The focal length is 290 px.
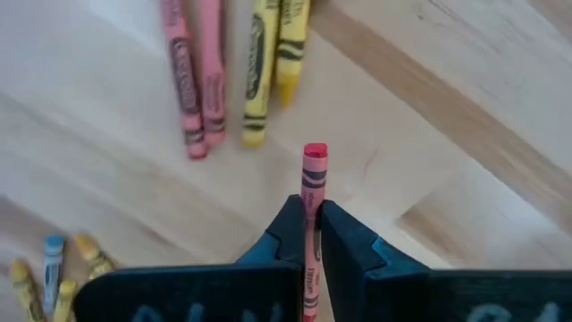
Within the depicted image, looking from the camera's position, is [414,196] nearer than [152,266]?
Yes

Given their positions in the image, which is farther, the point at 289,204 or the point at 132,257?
the point at 132,257

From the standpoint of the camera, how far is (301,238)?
74mm

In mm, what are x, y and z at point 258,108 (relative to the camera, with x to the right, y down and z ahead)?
(-12, -20, 112)

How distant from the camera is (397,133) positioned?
11.3 cm

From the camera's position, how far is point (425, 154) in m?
0.115

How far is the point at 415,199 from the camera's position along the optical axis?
0.411 feet

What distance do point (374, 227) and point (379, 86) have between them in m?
0.066

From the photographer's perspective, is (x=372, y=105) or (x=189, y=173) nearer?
(x=372, y=105)

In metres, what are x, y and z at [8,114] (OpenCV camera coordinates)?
(-0.139, -0.023, 0.142)

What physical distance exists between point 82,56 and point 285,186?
10.2 centimetres

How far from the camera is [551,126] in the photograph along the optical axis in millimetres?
102

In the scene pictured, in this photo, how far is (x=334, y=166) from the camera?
12.5cm

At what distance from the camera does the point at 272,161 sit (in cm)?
12.9

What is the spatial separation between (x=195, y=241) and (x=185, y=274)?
13.5 cm

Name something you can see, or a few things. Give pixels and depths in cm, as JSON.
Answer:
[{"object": "red crayon", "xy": [314, 170], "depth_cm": 9.7}]

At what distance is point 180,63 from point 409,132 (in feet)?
0.299

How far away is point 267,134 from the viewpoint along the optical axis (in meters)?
0.123
